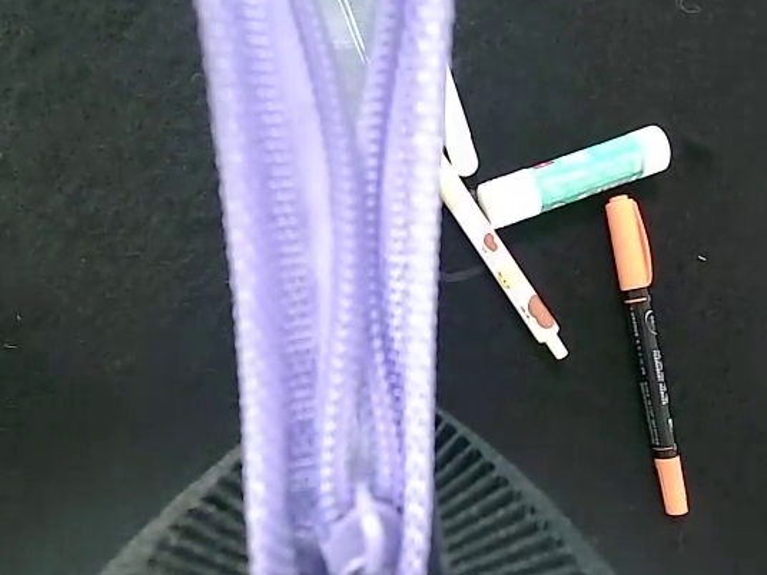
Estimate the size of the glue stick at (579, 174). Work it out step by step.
Physical span ≈ 8.2 cm
Endpoints: (482, 208), (669, 144)
Apparent span = √((669 - 482)² + (208 - 144)²) = 198 px
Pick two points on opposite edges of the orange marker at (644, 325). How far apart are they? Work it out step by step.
Physical span ≈ 13.8 cm
Endpoints: (621, 197), (678, 514)
Apparent span = √((678 - 621)² + (514 - 197)²) = 322 px
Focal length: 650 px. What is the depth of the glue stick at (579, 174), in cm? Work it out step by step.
Distance = focal length · physical span / apparent span = 650 · 8.2 / 198 = 26.9 cm
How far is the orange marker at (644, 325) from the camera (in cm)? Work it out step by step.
Distance = focal length · physical span / apparent span = 650 · 13.8 / 322 = 27.9 cm
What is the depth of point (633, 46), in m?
0.282
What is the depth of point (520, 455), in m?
0.278
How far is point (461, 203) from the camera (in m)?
0.270
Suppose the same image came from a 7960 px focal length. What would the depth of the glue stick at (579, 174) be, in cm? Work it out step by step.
Distance = focal length · physical span / apparent span = 7960 · 8.2 / 198 = 329.7 cm
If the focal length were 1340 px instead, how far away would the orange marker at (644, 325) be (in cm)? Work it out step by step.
Distance = focal length · physical span / apparent span = 1340 · 13.8 / 322 = 57.4 cm
